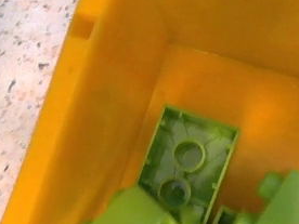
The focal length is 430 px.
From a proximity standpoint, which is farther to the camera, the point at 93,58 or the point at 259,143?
the point at 259,143

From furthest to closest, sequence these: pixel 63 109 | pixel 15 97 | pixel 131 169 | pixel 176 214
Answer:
pixel 15 97, pixel 131 169, pixel 176 214, pixel 63 109

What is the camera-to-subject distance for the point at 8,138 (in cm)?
20.6

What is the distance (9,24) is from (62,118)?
0.12m

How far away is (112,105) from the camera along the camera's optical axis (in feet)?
0.48

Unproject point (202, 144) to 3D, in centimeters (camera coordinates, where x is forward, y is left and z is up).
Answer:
(16.5, -2.0, -1.3)

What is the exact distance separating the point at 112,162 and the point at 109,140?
0.01 m

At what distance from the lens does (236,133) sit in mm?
163

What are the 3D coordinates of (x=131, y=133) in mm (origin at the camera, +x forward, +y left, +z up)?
(178, 7, -9)

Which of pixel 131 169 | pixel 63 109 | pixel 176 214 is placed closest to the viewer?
pixel 63 109

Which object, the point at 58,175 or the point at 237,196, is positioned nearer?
the point at 58,175

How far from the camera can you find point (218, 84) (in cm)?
18.6

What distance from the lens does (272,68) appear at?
17.9cm

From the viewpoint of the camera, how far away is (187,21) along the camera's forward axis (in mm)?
158

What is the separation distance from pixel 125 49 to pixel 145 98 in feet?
0.14

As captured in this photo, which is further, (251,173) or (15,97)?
(15,97)

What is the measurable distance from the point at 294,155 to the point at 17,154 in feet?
0.42

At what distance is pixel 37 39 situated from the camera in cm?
21.2

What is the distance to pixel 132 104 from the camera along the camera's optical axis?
168 millimetres

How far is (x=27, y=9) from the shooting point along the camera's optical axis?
216 mm

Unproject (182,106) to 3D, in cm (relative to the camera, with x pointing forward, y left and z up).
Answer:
(18.7, -1.4, 0.2)

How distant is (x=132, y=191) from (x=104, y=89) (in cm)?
3.5
